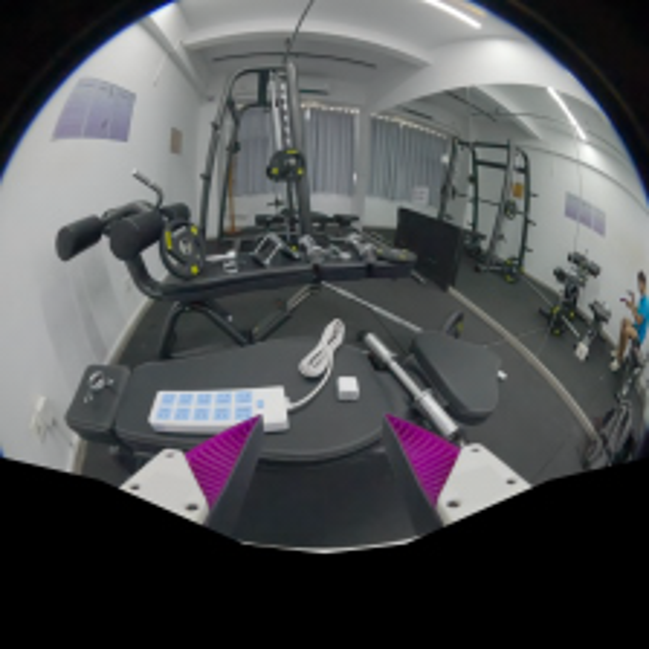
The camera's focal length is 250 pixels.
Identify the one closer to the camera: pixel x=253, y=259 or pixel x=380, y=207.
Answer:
Pixel x=253, y=259 is in front.
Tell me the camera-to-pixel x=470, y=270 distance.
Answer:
Roughly 10.3 feet from the viewpoint.
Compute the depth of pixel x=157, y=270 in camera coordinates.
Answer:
6.6 feet, roughly.
